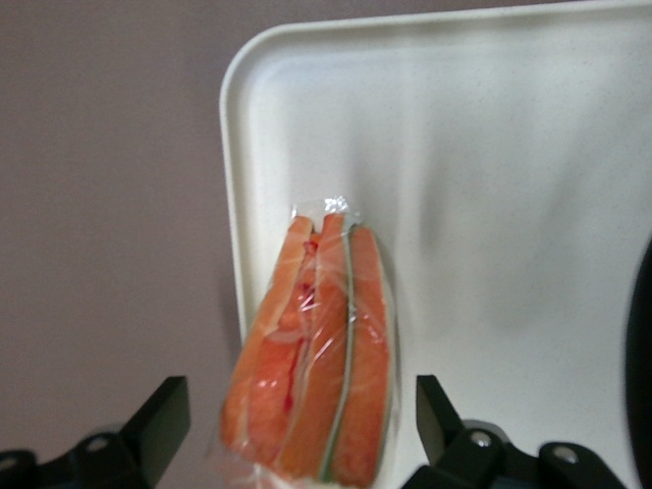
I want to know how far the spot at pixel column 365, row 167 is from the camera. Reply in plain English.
Close to 181 millimeters.
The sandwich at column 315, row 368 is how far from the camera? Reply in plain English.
About 126 millimeters from the camera.
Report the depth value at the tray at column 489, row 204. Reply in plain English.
178 millimeters from the camera.
